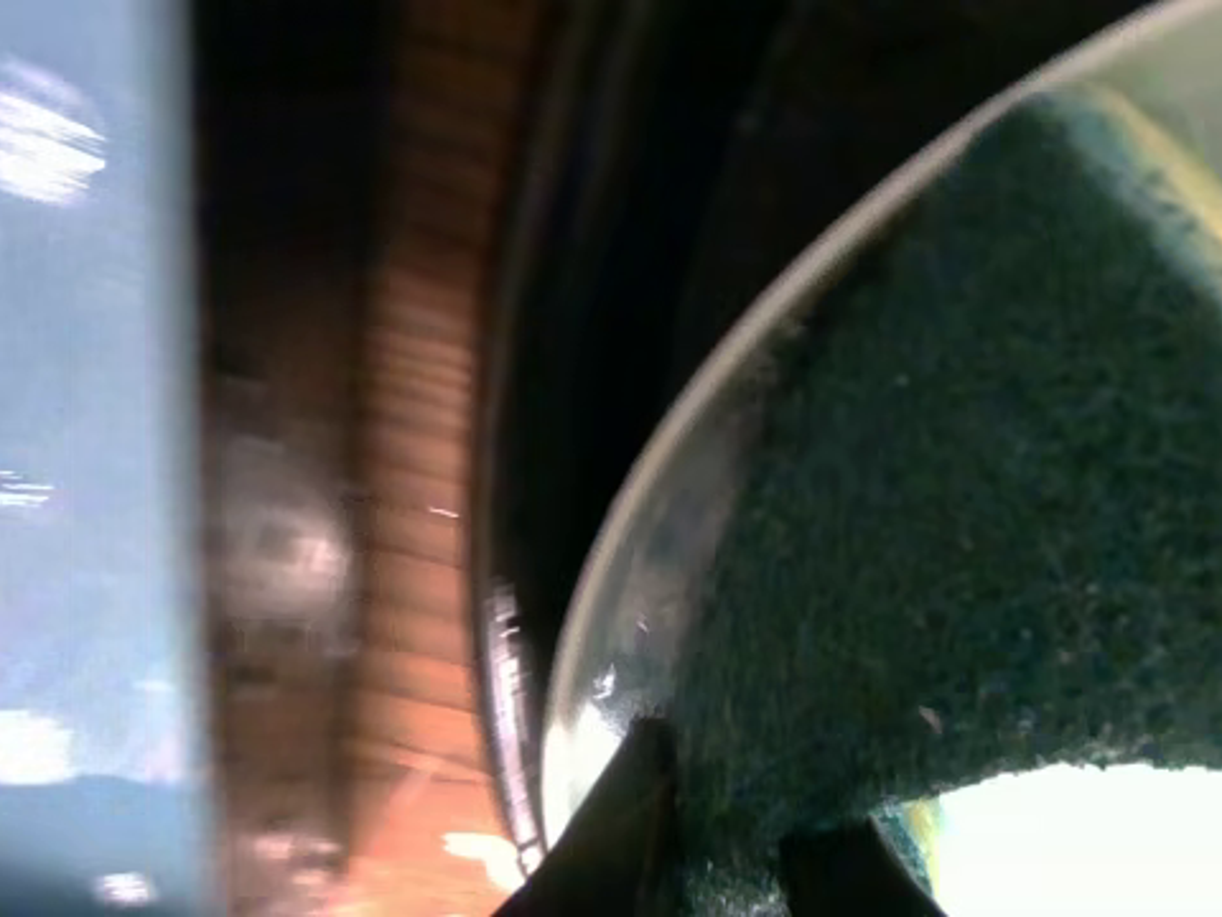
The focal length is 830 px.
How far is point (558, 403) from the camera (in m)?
0.091
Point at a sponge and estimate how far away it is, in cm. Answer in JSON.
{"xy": [1062, 564], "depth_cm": 7.5}
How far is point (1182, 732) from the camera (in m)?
0.076
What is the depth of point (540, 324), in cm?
8.7
